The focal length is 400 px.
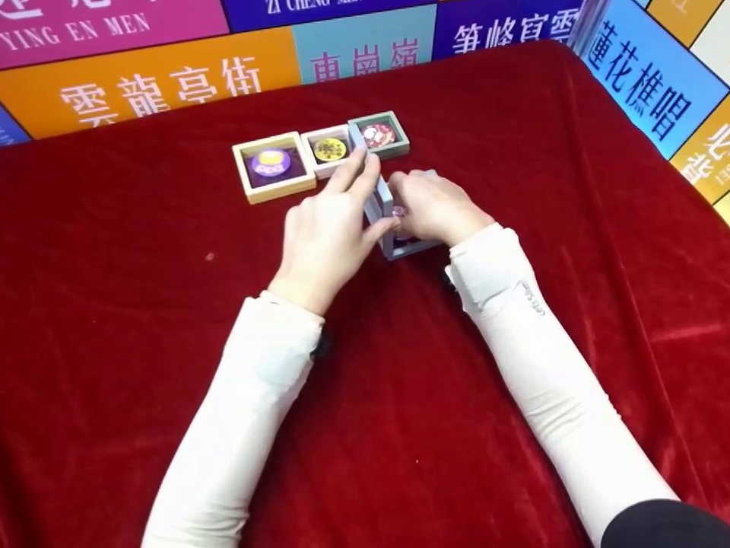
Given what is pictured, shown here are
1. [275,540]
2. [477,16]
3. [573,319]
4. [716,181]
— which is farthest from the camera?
[477,16]

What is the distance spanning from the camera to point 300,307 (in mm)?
331

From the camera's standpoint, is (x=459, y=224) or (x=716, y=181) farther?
(x=716, y=181)

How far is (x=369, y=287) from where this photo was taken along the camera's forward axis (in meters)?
0.46

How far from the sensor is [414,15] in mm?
618

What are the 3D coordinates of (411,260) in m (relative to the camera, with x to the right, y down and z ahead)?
(0.057, -0.016, 0.487)

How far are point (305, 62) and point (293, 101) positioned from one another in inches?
2.50

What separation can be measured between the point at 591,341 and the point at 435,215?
229mm

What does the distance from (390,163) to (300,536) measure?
45.1 centimetres

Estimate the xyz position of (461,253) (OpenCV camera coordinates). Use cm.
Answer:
(9.2, -1.9, 37.2)

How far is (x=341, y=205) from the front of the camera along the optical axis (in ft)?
1.13

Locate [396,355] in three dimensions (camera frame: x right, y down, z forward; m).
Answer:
(0.033, 0.086, 0.422)

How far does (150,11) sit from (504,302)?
0.56 metres

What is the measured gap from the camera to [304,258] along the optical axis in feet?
1.14

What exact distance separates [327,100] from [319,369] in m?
0.43

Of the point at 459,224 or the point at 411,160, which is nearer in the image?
the point at 459,224

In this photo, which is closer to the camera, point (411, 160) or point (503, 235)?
point (503, 235)

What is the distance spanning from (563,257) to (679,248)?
0.526 feet

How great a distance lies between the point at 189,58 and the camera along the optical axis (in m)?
0.59

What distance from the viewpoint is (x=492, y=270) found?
363 mm

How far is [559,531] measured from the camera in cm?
34.3

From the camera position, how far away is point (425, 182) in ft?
1.39

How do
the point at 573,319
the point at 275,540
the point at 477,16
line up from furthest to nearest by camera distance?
the point at 477,16
the point at 573,319
the point at 275,540
